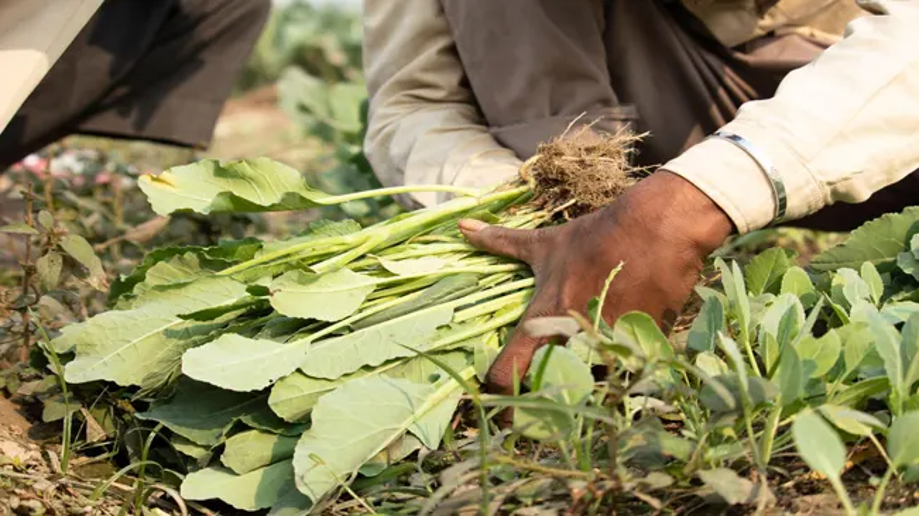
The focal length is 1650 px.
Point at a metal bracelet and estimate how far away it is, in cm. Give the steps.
Pixel: (765, 169)
Edge pixels: (724, 131), (787, 207)
Size in the image = sqrt((787 - 724)^2 + (207 - 131)^2) = 99 px
True size: about 6.7 cm
Distance = focal length * true size / size in the image = 1650 * 6.7 / 99 = 111.7 cm
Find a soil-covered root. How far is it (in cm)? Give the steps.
Pixel: (582, 171)
Edge pixels: (532, 186), (633, 152)
Size in the image = sqrt((633 - 532)^2 + (186 - 152)^2) = 107 px
True size: about 7.8 cm
Distance = focal length * true size / size in the image = 1650 * 7.8 / 107 = 120.3 cm
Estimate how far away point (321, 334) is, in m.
1.12
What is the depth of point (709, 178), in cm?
110.5
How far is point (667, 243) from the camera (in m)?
1.10
